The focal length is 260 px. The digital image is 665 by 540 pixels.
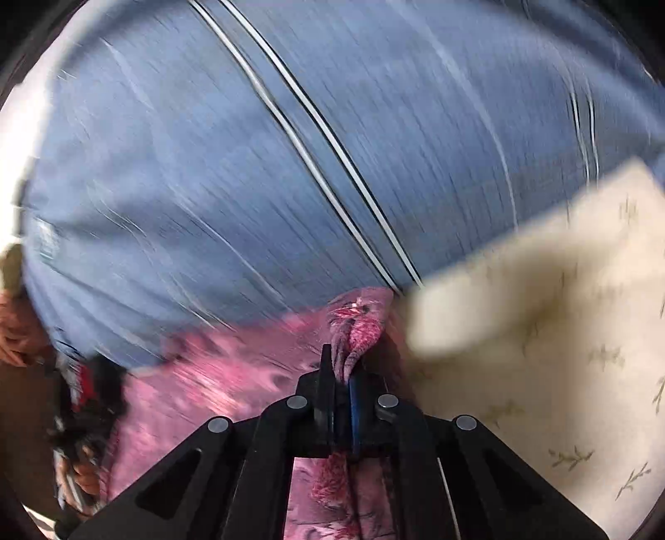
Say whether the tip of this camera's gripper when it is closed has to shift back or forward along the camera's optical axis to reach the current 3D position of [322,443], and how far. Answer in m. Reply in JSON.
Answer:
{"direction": "back", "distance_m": 0.062}

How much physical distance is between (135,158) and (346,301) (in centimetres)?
17.8

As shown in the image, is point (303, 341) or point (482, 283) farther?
point (303, 341)

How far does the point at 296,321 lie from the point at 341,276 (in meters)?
0.044

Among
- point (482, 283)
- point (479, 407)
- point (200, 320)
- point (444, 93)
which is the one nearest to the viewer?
point (444, 93)

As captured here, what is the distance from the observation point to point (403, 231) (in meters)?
0.129

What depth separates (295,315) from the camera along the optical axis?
170 millimetres

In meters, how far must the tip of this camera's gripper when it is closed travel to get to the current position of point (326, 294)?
0.043

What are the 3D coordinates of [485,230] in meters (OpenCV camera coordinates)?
(0.082, -0.029, 0.121)

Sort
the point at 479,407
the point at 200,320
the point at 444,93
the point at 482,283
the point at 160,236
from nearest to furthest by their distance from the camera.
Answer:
the point at 444,93 → the point at 479,407 → the point at 482,283 → the point at 160,236 → the point at 200,320

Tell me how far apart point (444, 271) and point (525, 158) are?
0.082 meters

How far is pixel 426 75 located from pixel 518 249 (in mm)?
105

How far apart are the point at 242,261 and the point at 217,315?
0.210 feet

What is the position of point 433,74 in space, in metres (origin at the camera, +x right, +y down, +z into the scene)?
(0.045, -0.096, 0.083)

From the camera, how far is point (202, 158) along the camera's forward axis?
11.9 centimetres

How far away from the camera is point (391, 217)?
0.411ft

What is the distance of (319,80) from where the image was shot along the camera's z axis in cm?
9.3

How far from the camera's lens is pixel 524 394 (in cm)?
9.6

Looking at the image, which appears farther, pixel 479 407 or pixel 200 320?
pixel 200 320

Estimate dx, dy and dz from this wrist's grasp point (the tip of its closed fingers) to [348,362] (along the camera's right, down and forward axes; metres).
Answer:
(0.004, -0.002, -0.022)

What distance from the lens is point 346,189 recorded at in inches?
4.72

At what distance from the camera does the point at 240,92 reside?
0.323ft

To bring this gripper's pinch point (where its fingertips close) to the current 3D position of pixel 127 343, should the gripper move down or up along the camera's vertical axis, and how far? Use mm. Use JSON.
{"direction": "down", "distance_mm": 46}

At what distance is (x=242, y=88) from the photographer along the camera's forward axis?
0.097 meters

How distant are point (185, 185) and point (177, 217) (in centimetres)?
2.5

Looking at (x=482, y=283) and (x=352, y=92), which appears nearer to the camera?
(x=352, y=92)

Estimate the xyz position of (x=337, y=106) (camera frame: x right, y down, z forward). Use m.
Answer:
(0.001, -0.082, 0.099)
